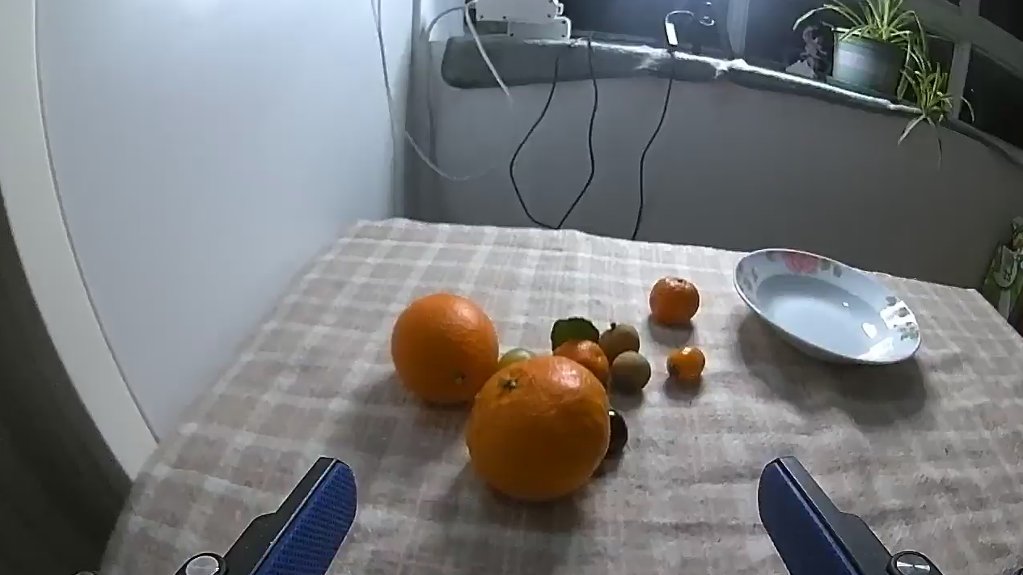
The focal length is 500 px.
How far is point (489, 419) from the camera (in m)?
0.227
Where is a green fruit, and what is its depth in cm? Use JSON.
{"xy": [623, 338], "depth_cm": 33.1}
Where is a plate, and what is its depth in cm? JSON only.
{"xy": [830, 309], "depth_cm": 41.5}
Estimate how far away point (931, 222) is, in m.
0.751
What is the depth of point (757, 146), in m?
0.718
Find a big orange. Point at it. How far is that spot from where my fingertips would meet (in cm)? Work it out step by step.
Where the fingertips would meet: at (556, 448), depth: about 13.1 cm
Big orange: at (537, 422), depth: about 21.8 cm
Forward = object depth - fingertip depth = 21.8 - 13.1 = 8.7 cm
Right of the fingertips: about -0.9 cm
Down from the fingertips: about 1.1 cm
Straight-line distance = sqrt(forward^2 + right^2 + down^2) = sqrt(8.7^2 + (-0.9)^2 + 1.1^2) = 8.8 cm
